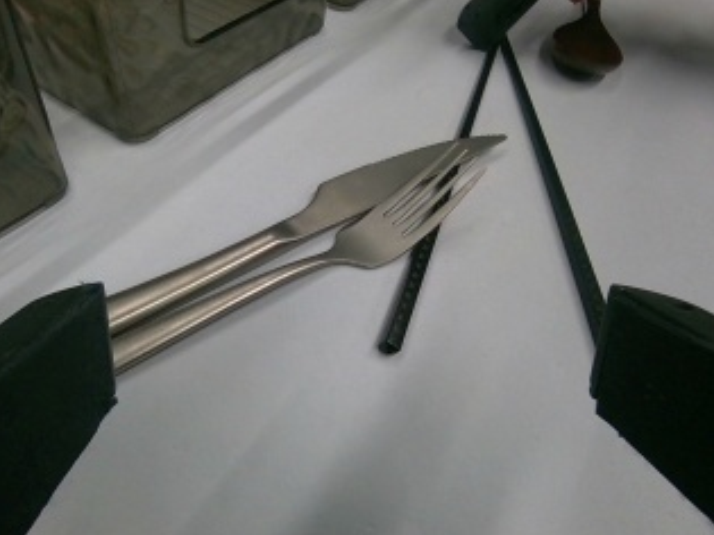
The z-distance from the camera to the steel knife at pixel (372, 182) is 208 millimeters.
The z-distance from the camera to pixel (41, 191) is 169 millimeters.
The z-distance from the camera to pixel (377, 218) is 198 millimeters.
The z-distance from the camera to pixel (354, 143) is 230 millimeters.
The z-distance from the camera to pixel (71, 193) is 182 millimeters.
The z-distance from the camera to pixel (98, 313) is 77 millimeters.
